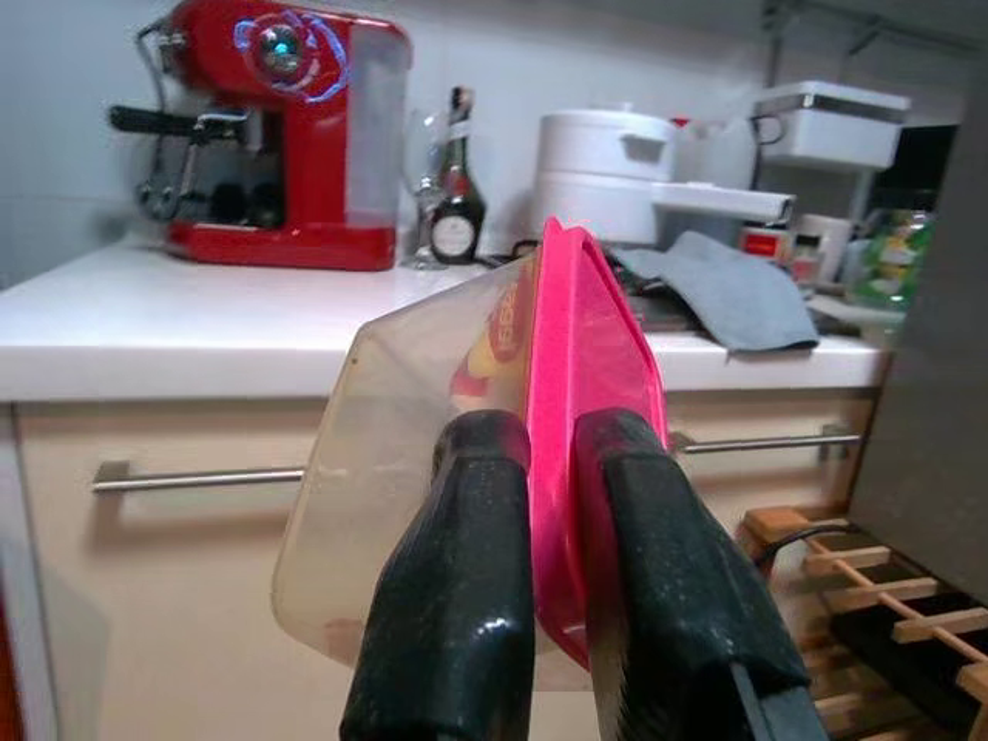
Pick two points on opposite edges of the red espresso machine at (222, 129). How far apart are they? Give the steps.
Real size ≈ 31.0 cm
Endpoints: (111, 121), (400, 144)
Size in pixels = sqrt((400 - 111)^2 + (144 - 121)^2) = 290 px
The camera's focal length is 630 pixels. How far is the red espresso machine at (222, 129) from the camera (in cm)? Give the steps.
Depth = focal length * real size / size in pixels = 630 * 31.0 / 290 = 67.3 cm
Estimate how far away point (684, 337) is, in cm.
55.4
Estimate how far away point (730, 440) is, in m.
0.57
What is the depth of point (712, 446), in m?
0.55
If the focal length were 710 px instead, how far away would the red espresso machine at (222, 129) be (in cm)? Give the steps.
Depth = focal length * real size / size in pixels = 710 * 31.0 / 290 = 75.9 cm
